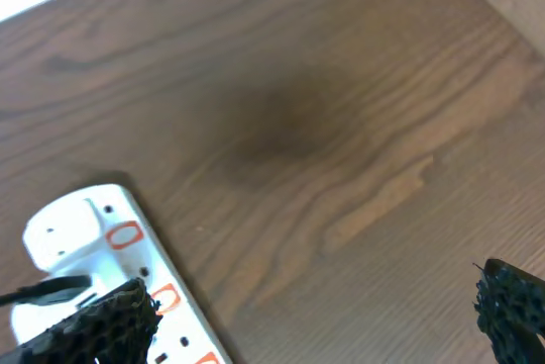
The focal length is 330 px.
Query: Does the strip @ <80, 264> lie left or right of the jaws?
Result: left
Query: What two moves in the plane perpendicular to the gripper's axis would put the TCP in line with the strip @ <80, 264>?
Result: left 0.151 m / down 0.071 m
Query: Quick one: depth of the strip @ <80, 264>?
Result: 0.219 m
